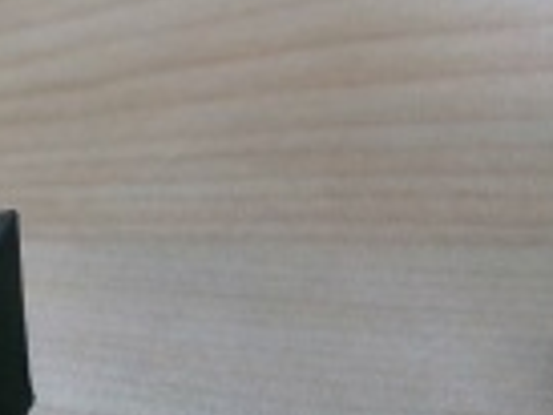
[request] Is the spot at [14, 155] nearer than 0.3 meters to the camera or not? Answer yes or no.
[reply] Yes
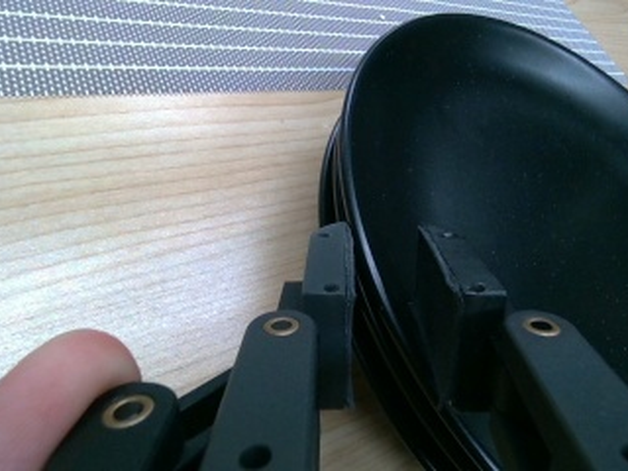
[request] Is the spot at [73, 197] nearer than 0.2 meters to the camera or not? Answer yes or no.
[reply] Yes
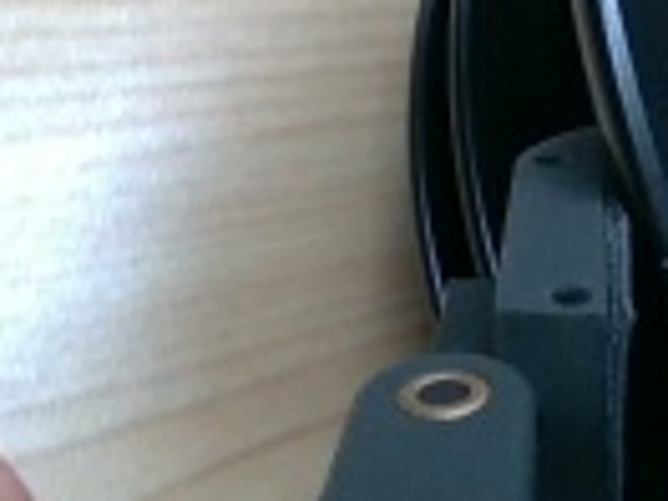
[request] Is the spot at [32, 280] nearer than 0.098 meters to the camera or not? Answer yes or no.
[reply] No
